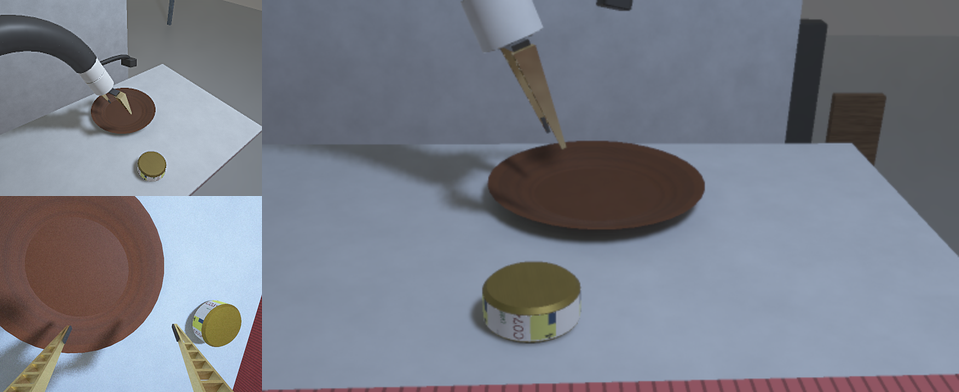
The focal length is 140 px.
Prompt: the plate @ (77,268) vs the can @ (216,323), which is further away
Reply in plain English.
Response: Of the two, the plate @ (77,268) and the can @ (216,323), the farther is the can.

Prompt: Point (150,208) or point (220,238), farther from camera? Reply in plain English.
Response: In terms of distance to the camera, between point (150,208) and point (220,238) the larger belongs to point (220,238).

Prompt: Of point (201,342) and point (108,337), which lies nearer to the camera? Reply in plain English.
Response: Point (201,342) and point (108,337) differ in depth, and the closer of them is point (108,337).

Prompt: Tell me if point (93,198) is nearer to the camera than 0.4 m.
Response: yep

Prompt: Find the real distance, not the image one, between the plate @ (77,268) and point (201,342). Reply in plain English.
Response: The real-world distance between the plate @ (77,268) and point (201,342) is approximately 0.280 m.

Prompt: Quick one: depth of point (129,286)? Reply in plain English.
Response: The camera is separated from point (129,286) by 0.223 m.

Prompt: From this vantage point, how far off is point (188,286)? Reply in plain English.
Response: The z-distance from the camera to point (188,286) is 0.253 m.

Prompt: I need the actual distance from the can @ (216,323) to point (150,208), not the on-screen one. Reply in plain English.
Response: The direct distance between the can @ (216,323) and point (150,208) works out to 0.223 m.

